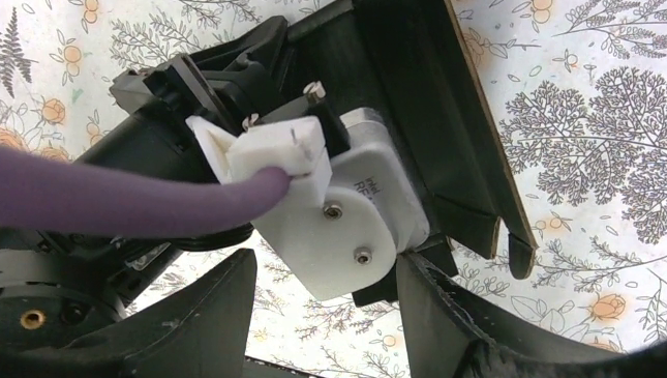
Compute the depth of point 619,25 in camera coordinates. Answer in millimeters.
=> About 248 mm.
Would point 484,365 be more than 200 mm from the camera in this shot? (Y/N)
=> N.
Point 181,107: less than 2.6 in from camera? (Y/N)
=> N.
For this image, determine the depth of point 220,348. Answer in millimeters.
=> About 101 mm.
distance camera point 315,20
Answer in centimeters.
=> About 25.5 cm.
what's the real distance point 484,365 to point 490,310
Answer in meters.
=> About 0.027 m.
